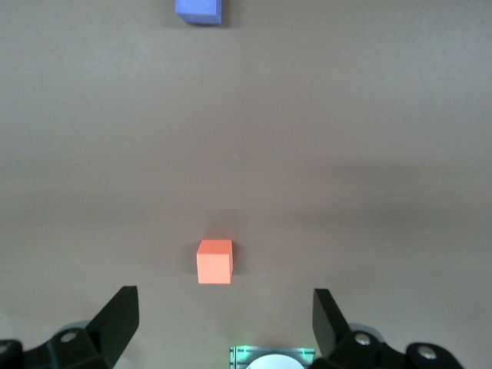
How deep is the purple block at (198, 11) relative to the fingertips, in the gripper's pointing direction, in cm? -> 29.2 cm
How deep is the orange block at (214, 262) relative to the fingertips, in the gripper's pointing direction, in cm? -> 37.5 cm
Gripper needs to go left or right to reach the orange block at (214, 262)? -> Left
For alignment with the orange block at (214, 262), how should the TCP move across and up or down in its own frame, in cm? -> 4.8 cm to the left, then 12.7 cm down
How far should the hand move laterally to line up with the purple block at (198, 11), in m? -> 0.057 m to the left
